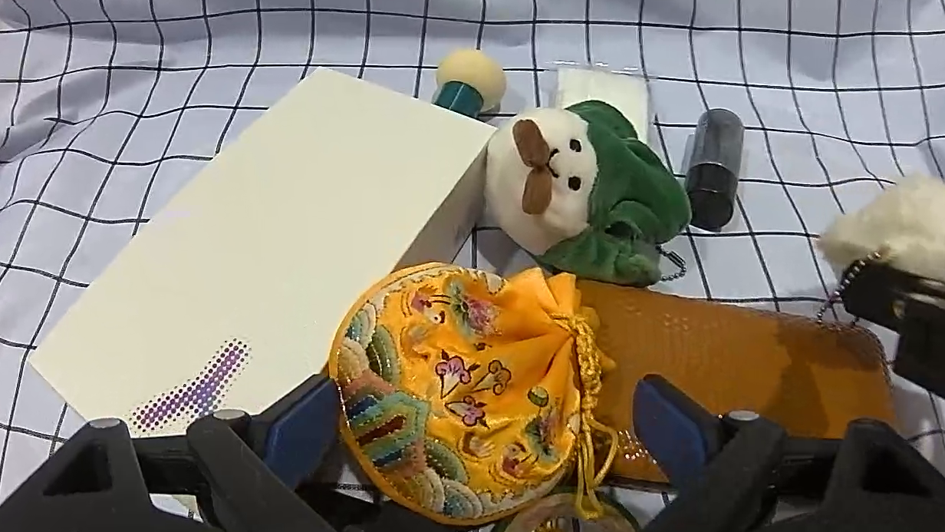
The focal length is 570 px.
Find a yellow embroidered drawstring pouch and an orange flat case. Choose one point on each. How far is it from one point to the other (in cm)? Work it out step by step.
Yellow embroidered drawstring pouch: pixel (466, 392), depth ≈ 14.9 cm
Orange flat case: pixel (739, 365), depth ≈ 20.1 cm
Difference in the image plane ≈ 10.1 cm
Depth difference = 20.1 - 14.9 = 5.2 cm
Straight-line distance = √(difference in the image plane² + depth difference²) = √(10.1² + 5.2²) = 11.4 cm
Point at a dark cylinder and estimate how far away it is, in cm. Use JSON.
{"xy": [716, 170], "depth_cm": 26.6}
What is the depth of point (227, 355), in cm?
15.8
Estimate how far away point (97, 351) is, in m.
0.150
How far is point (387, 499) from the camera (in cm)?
15.9
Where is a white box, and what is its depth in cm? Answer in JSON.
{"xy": [263, 242], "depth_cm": 18.5}
